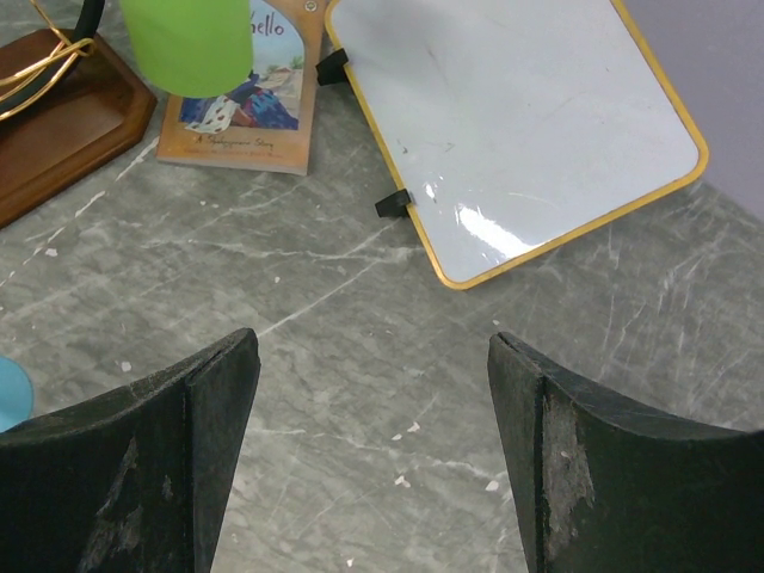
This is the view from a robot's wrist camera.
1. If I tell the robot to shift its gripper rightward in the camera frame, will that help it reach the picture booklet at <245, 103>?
No
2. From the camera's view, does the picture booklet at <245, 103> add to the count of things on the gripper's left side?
Yes
